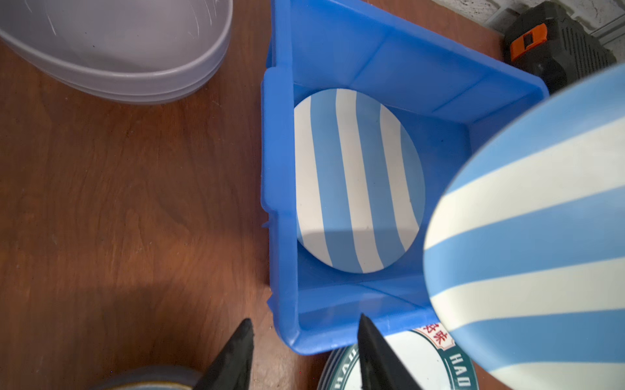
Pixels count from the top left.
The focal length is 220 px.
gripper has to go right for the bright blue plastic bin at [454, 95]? yep
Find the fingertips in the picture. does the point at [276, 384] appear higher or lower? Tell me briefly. The point at [276, 384] is lower in the picture.
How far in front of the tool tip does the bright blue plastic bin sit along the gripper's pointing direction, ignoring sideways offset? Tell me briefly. About 25.2 cm.
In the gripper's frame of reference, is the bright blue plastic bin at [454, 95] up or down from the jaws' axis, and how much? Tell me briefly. It's 7.6 cm up in the gripper's frame.
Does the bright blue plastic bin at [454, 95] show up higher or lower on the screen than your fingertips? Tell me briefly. The bright blue plastic bin at [454, 95] is higher in the shot.
